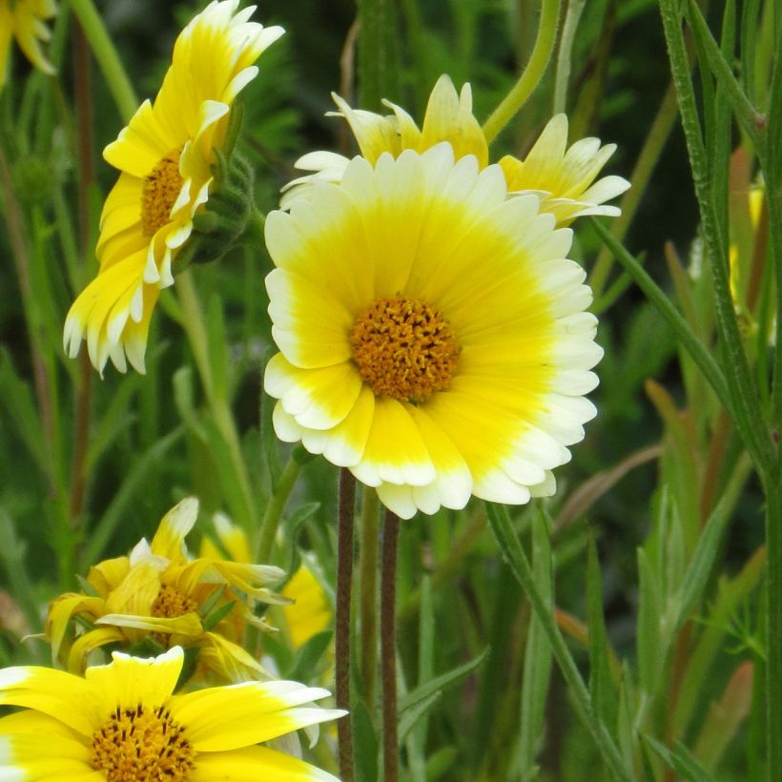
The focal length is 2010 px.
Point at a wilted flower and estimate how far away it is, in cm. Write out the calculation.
Pixel: (167, 603)
Opposite edges: (49, 610), (285, 599)
Size in pixels = sqrt((285 - 49)^2 + (610 - 599)^2) = 236 px
Physical size ≈ 3.2 cm
Distance = focal length * physical size / size in pixels = 2010 * 3.2 / 236 = 27.3 cm
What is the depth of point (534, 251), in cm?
26.3
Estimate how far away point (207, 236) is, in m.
0.271
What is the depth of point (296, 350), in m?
0.257
